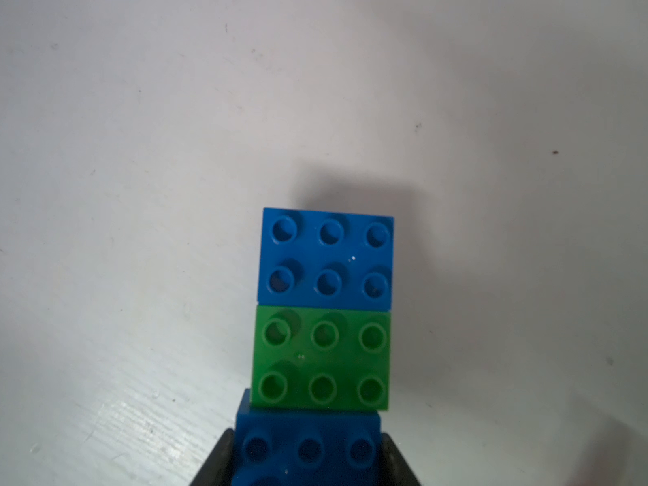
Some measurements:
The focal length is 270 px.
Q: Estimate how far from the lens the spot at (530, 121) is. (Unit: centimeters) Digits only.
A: 15.4
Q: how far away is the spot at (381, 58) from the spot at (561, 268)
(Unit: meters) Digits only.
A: 0.138
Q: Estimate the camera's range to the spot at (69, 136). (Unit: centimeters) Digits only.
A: 12.2
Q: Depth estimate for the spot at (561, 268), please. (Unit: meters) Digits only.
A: 0.148
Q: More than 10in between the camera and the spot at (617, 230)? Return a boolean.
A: false
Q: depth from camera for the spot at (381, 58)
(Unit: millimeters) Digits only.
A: 146
